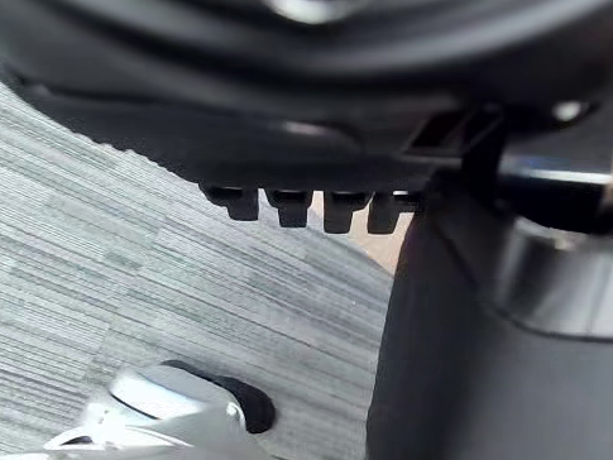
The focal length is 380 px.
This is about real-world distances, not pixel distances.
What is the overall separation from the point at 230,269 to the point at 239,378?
0.175m

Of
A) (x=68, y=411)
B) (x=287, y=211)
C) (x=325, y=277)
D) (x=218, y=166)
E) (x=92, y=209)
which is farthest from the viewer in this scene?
(x=325, y=277)

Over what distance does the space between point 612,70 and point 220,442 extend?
0.606 feet

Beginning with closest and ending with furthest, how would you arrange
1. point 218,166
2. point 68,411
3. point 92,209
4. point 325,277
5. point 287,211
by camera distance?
point 218,166 < point 287,211 < point 68,411 < point 92,209 < point 325,277

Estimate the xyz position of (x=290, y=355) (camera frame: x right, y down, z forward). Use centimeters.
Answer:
(-2.8, 21.0, 60.9)

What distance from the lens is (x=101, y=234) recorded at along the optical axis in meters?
0.573

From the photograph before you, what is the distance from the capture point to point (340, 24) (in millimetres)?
40

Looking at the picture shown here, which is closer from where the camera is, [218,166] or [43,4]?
[43,4]

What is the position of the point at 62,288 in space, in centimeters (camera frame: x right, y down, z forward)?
(-34.3, 8.4, 54.0)

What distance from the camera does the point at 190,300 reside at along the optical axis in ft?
1.921

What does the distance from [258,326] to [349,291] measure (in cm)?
17.4

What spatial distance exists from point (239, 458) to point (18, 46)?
0.166 meters

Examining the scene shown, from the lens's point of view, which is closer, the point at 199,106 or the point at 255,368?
the point at 199,106

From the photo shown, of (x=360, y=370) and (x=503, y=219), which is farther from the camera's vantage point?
(x=360, y=370)

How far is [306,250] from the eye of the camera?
661 millimetres

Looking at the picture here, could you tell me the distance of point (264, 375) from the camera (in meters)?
0.590

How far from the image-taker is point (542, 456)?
39mm

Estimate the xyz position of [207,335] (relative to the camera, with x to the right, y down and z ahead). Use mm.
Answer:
(-155, 166, 580)

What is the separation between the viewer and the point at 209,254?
2.003 ft

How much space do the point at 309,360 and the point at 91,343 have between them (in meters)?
0.325

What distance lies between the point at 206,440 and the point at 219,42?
163 millimetres

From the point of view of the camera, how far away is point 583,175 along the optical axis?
4.6 cm

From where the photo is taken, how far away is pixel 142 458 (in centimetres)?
10.3
